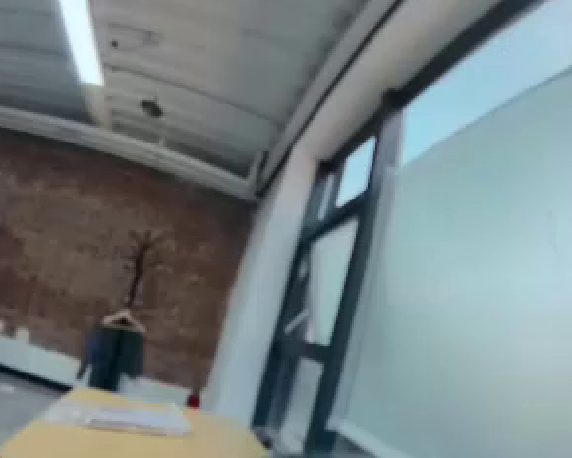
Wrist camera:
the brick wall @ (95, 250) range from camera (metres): 2.84
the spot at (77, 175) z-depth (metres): 2.99
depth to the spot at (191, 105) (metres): 2.79
